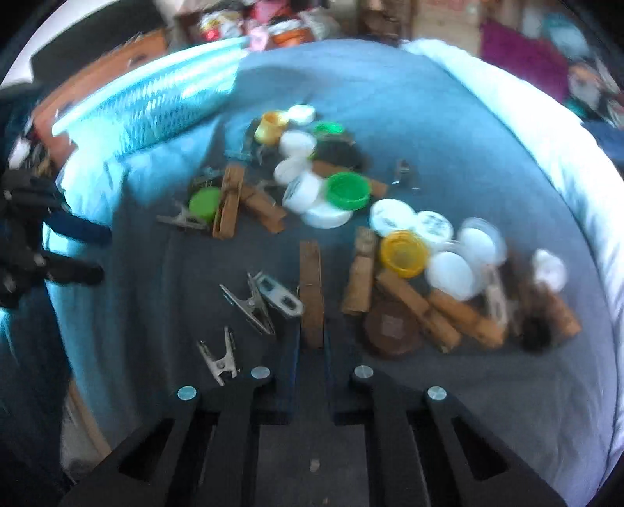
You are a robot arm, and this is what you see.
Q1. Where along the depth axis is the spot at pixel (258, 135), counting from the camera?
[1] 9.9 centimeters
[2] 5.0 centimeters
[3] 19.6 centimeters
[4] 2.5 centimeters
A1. [3]

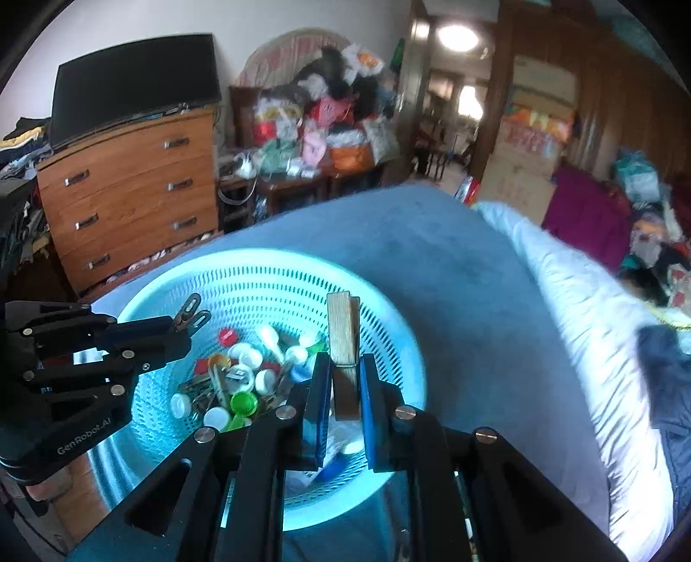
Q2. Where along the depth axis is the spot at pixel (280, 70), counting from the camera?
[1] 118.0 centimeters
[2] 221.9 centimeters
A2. [1]

